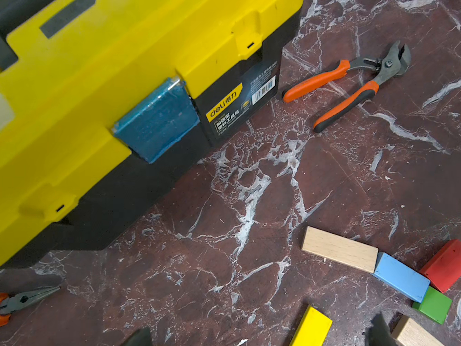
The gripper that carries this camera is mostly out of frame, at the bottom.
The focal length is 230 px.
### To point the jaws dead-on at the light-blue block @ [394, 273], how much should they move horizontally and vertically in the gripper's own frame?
167 mm to the right, 108 mm down

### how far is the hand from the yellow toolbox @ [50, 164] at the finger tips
181 mm

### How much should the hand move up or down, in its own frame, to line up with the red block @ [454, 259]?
94 mm down

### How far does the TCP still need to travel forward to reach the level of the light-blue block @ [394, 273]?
154 mm

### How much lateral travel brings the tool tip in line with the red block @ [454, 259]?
240 mm to the right

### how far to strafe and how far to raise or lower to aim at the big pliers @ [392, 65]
199 mm to the right, 105 mm up

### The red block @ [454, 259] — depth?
282 mm

